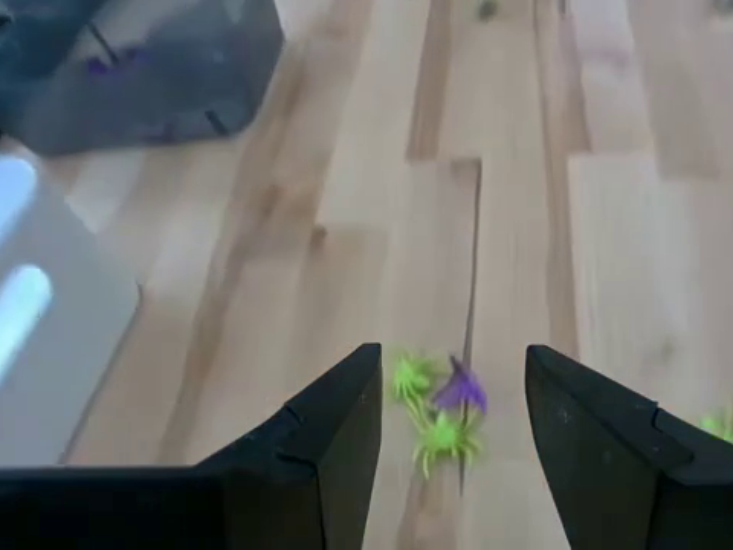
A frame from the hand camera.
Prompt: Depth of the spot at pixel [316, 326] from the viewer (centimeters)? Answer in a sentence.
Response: Along the camera's viewing axis, the spot at pixel [316, 326] is 23.2 cm out.

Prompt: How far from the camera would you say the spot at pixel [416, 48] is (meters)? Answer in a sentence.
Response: Relative to the camera, the spot at pixel [416, 48] sits at a depth of 0.329 m.

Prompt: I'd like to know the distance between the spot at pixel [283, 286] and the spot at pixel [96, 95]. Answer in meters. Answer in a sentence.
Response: Taking depth into account, the spot at pixel [283, 286] and the spot at pixel [96, 95] are 0.174 m apart.

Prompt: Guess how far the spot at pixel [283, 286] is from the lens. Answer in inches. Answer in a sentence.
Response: The spot at pixel [283, 286] has a depth from the camera of 9.9 in.

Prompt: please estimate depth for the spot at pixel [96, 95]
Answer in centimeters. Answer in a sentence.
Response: The spot at pixel [96, 95] is at a depth of 30.9 cm.

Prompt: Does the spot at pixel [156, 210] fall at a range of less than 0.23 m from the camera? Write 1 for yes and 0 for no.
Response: 0

